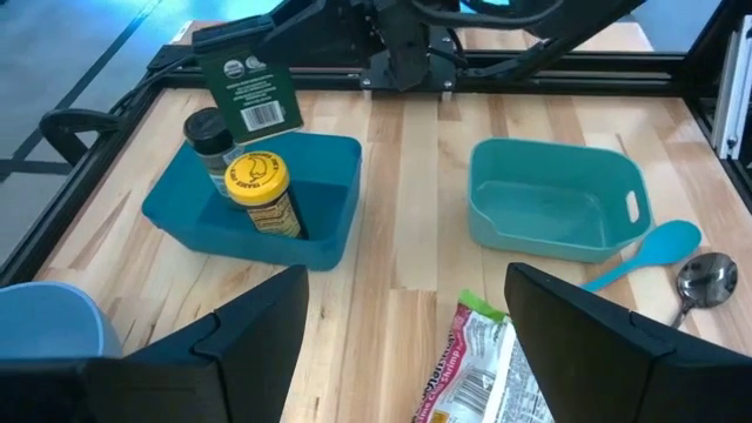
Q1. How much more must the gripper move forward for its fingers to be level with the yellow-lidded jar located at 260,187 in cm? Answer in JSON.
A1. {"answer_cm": 18.5}

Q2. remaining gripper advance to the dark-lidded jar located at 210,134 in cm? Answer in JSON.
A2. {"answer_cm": 24.4}

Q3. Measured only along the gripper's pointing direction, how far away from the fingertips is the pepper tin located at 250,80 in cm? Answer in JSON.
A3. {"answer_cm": 19.4}

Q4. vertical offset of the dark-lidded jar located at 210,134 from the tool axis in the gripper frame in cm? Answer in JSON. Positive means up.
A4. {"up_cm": 0.8}

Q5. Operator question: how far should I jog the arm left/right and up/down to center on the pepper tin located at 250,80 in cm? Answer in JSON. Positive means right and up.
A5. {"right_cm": -10.3, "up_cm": 5.3}

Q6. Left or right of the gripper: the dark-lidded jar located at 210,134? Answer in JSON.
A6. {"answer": "left"}

